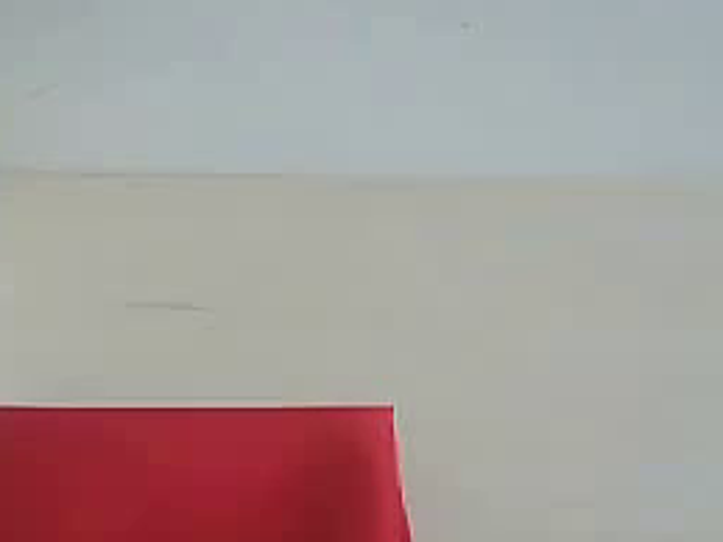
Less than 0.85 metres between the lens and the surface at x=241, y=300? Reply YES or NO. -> YES
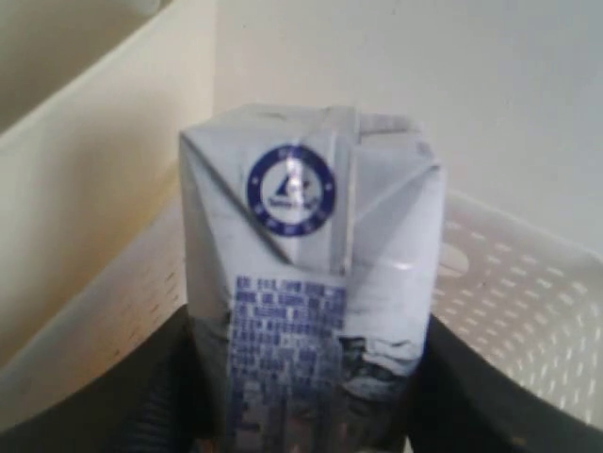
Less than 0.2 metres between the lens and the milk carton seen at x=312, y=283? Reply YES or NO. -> YES
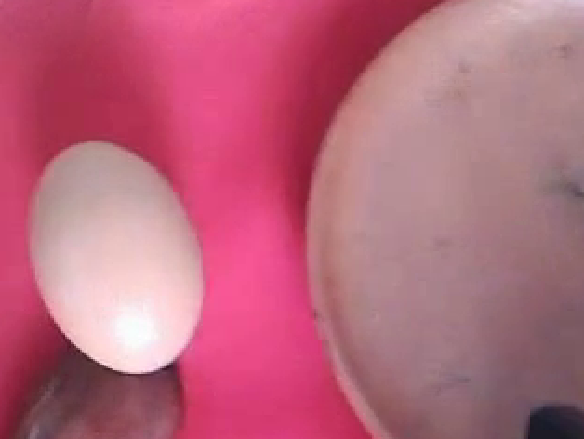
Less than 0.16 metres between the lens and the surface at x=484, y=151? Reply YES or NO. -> NO
